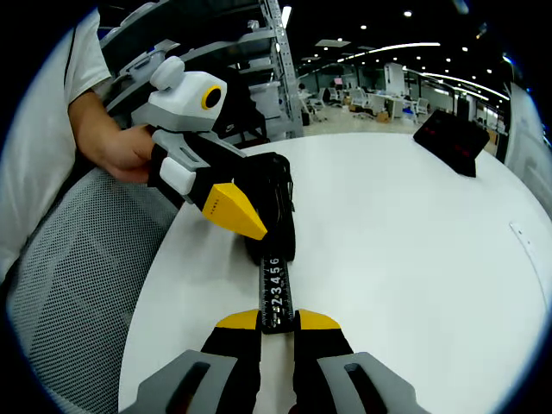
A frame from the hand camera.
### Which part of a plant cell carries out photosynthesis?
Photosynthesis takes place in the chloroplasts.

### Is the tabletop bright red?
No, the tabletop is white.

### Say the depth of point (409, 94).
Its depth is about 3344 mm.

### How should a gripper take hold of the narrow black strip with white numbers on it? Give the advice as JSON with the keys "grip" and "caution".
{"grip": "Close the fingers gently on both long edges of the strip.", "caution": "Avoid bending it or scraping the printed numbers, and don't pull while the other gripper is holding on."}

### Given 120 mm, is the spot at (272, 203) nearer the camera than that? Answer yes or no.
no

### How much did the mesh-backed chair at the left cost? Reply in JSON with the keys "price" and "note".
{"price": null, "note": "The photo can't show what the chair cost."}

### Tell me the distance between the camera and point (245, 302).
Its depth is about 148 mm.

